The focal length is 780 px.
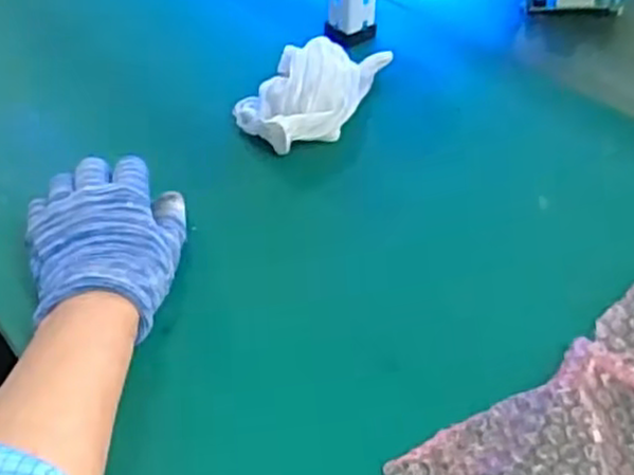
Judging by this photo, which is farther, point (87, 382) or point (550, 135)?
point (550, 135)

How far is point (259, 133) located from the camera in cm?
57.8

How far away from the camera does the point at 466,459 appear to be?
15.58 inches

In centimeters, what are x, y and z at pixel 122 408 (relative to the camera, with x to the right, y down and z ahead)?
(-10.5, 9.3, 41.2)

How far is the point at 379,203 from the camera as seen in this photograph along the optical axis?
540 millimetres

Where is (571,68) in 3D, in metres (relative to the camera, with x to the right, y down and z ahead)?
(0.207, -0.139, 0.679)

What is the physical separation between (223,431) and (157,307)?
0.087m

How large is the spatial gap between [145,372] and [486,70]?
400 mm

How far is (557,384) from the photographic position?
416 mm

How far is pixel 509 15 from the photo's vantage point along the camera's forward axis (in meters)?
0.726

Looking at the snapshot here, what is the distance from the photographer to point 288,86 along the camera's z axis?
571mm

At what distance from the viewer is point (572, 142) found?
0.591 m

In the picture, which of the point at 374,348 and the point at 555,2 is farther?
the point at 555,2

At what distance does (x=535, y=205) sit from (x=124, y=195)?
0.272m

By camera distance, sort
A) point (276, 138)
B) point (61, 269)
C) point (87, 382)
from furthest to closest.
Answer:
point (276, 138)
point (61, 269)
point (87, 382)

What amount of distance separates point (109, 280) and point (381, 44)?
0.373 m

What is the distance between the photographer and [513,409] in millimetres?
414

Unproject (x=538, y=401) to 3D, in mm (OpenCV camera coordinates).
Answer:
(112, 84, 411)

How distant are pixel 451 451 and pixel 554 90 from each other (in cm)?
36.0

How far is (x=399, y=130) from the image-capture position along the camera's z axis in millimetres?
602

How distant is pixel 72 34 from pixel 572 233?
462 mm

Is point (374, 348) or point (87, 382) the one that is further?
point (374, 348)

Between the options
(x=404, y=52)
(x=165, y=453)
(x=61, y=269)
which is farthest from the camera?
(x=404, y=52)
